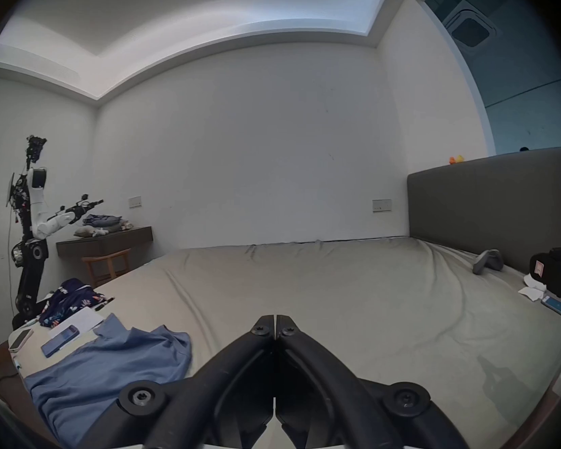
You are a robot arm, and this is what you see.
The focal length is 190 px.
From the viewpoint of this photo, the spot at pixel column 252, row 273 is 872 mm away.
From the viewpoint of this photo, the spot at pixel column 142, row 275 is 869 mm away.
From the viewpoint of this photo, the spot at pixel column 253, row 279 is 794 mm away.
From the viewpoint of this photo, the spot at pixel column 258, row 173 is 1434 mm away.
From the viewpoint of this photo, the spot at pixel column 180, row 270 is 951 mm away.
